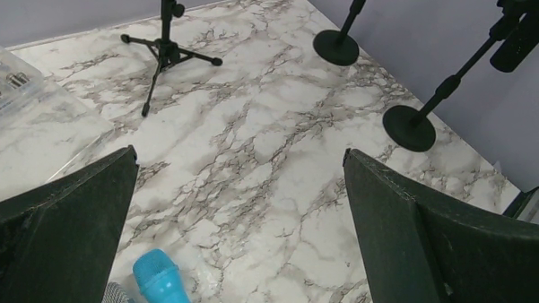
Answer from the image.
If this photo were flipped left to right, which half would the blue microphone appear in, right or left?
(A) right
(B) left
Answer:
A
To move the blue microphone toward the middle of the image, do I slide it right or left?
(A) left
(B) right
Answer:
B
